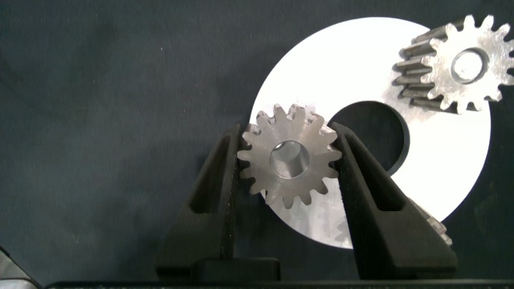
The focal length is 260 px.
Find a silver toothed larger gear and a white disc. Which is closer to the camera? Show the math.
Silver toothed larger gear: pixel (299, 127), depth ≈ 10.0 cm
White disc: pixel (334, 73), depth ≈ 13.8 cm
Comparison: 10.0 < 13.8
Closer to the camera: silver toothed larger gear
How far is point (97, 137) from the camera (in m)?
0.170
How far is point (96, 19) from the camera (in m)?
0.154
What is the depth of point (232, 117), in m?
0.159
